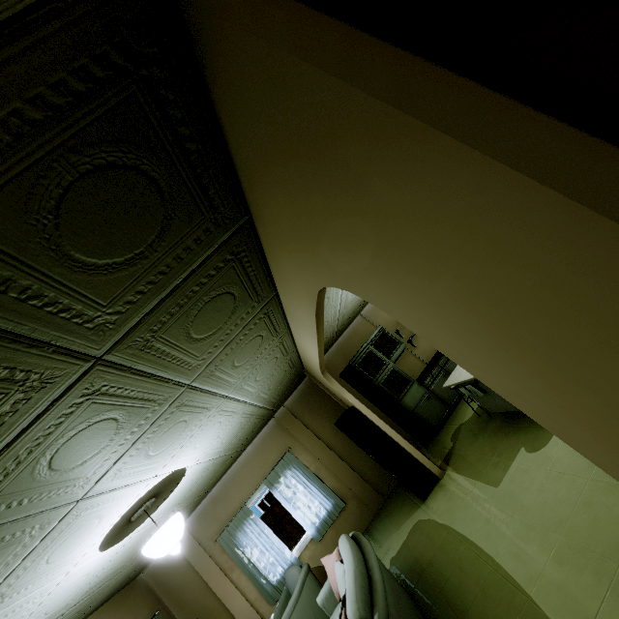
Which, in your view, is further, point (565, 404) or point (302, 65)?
point (565, 404)

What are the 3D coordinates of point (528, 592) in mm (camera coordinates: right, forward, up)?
(1584, 2238, -2046)

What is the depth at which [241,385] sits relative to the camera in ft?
11.3

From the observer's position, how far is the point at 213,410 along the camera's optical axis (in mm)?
3197

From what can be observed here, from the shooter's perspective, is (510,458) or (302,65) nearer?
(302,65)

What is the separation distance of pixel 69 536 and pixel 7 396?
195 centimetres

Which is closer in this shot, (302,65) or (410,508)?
(302,65)

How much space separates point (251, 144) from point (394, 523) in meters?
5.93

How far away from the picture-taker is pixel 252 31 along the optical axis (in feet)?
2.37

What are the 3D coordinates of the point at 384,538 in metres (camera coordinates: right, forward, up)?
(1.22, 5.02, -3.71)

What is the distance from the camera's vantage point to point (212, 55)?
0.89 meters

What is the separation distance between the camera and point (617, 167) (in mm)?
457

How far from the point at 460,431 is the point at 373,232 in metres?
5.41

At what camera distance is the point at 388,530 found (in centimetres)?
510

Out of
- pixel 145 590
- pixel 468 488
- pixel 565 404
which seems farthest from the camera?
pixel 145 590

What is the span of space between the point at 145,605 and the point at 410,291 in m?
7.60

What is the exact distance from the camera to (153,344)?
1667 millimetres

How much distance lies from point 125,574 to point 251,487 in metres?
2.36

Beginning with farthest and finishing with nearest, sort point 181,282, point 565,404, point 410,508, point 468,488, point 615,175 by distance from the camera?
point 410,508 > point 468,488 > point 181,282 > point 565,404 > point 615,175

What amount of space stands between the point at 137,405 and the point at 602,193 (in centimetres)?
225

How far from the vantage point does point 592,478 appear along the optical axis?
2424 mm

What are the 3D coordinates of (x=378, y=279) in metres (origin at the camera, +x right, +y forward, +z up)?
(0.27, 1.22, 0.12)

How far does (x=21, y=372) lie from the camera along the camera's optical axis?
1135mm
